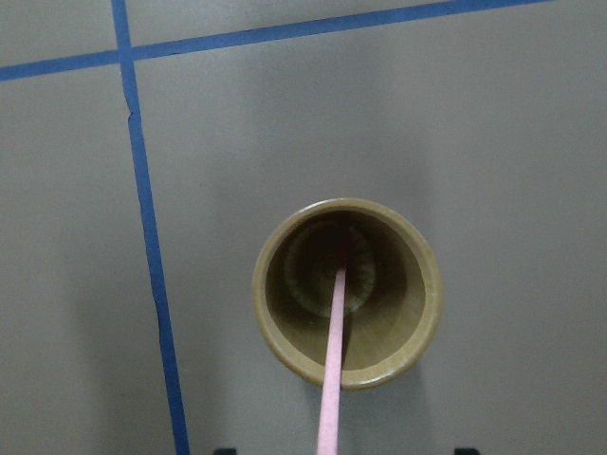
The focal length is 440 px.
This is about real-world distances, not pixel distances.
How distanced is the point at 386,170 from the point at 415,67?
0.255 ft

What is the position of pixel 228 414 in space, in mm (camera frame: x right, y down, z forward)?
(-56, 137, 318)

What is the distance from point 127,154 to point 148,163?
1.6 centimetres

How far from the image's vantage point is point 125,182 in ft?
1.044

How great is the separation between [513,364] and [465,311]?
5.2cm

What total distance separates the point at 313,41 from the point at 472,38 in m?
0.116

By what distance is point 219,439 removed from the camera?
1.044 feet

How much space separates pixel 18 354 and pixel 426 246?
0.301 meters

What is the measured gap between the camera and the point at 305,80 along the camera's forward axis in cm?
31.9

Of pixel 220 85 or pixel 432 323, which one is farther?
pixel 220 85

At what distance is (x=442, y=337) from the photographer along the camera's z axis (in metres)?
0.319

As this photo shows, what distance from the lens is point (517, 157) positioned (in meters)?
0.319

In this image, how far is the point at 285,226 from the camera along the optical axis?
0.194 meters

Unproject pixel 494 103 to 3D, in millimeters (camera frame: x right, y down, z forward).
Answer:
(138, -89, 320)

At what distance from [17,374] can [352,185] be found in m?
0.280

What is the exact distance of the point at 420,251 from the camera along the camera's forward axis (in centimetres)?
19.4

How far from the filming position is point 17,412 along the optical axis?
1.041 feet

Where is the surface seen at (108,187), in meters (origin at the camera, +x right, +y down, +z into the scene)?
(-0.142, -0.028, 0.318)

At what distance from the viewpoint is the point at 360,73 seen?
0.319 m

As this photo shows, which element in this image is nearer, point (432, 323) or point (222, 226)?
point (432, 323)

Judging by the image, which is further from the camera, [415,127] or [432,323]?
[415,127]
